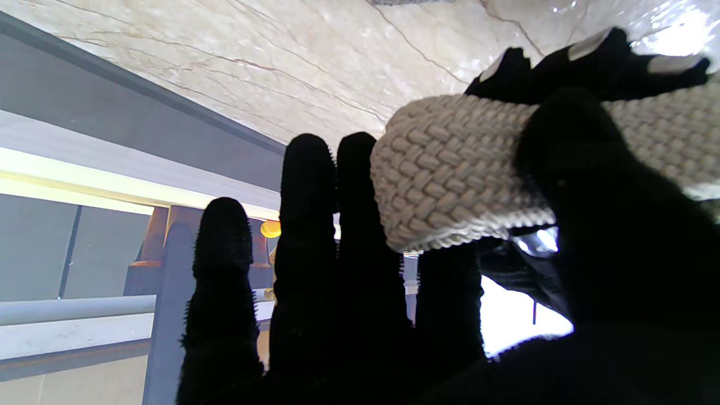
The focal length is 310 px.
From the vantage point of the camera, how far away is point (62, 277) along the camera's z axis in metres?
0.274

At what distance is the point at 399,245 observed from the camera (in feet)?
0.286

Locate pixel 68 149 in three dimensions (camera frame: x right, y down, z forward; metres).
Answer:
(-0.277, -0.051, 0.288)

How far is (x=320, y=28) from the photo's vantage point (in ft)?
0.745

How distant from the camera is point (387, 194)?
0.085 m

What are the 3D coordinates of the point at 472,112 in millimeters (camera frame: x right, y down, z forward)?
(31, -25, 83)

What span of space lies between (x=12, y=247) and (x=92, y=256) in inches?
2.19

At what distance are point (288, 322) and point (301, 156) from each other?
5.1 cm

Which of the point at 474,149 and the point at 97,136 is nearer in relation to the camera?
the point at 474,149

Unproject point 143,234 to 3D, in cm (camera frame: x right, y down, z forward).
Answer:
(-23.7, 3.5, 33.4)

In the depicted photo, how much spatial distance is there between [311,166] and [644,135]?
96mm

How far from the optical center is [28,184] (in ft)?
0.857

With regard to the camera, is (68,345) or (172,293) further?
(172,293)

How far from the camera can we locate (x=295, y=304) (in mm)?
92

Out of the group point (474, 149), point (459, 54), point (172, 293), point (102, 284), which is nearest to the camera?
point (474, 149)

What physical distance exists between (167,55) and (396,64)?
0.727 ft

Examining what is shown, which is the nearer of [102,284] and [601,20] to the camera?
[601,20]

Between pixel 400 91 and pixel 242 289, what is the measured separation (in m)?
0.255

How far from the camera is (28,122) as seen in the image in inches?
10.46

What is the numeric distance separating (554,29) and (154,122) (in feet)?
1.317

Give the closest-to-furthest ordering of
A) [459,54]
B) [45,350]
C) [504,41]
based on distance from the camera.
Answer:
[504,41] < [459,54] < [45,350]

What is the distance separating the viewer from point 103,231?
11.98 inches

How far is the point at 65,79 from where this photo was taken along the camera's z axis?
0.956 ft
